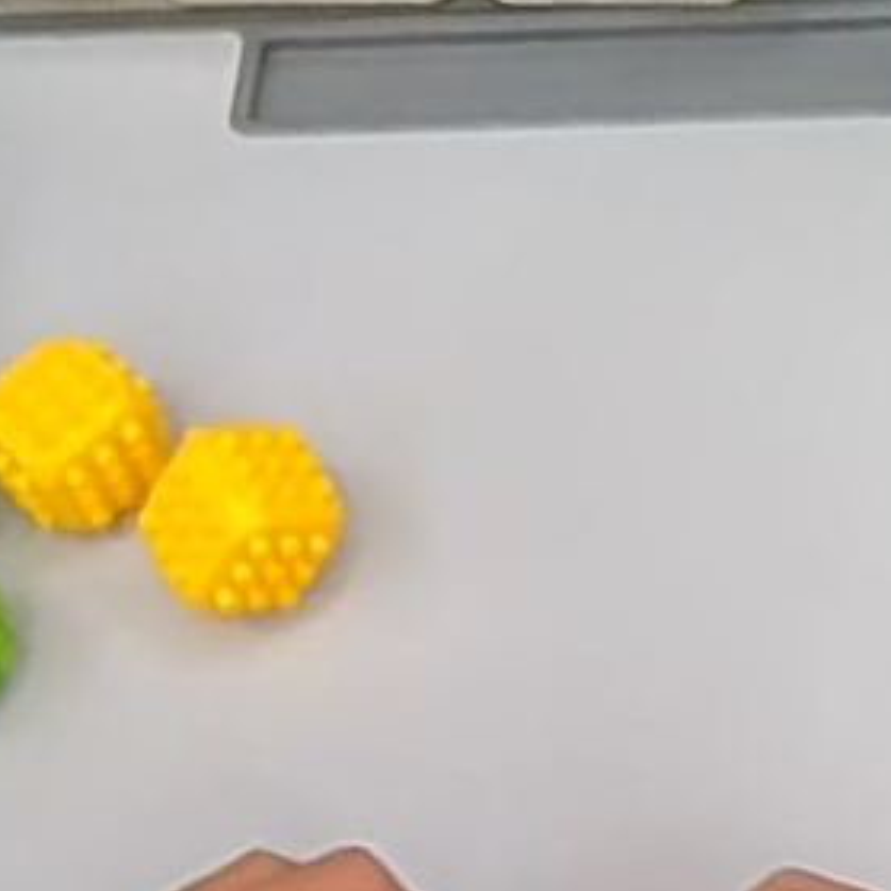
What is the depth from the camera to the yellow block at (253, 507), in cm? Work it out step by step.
Edges: (137, 519), (344, 519)
Real size parallel to the image plane ≈ 4.7 cm
Size in the image = 344 - 137 = 207 px
Focal length ≈ 1870 px
Distance = focal length * real size / size in the image = 1870 * 4.7 / 207 = 42.5 cm
